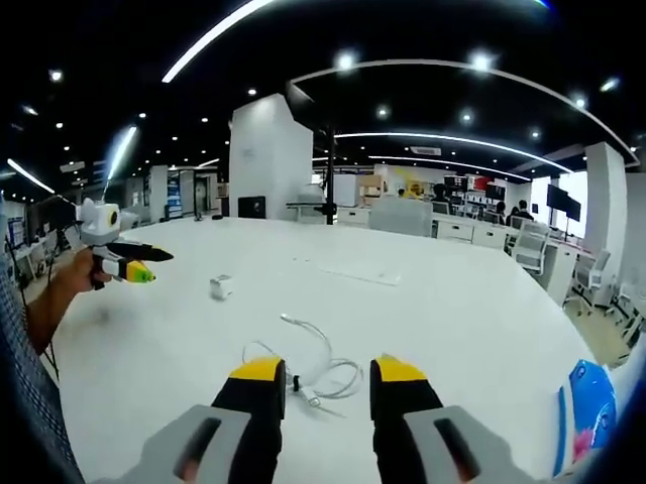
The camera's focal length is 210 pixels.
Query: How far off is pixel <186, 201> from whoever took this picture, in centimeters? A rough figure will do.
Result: 523cm or so.
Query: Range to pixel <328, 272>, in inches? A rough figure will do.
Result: Somewhere near 19in.
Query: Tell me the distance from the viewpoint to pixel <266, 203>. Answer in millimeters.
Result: About 2870mm.
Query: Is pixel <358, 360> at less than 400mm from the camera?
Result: Yes.
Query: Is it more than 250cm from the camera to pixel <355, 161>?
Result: Yes.
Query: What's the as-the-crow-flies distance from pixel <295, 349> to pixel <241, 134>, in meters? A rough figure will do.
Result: Roughly 3.39m.
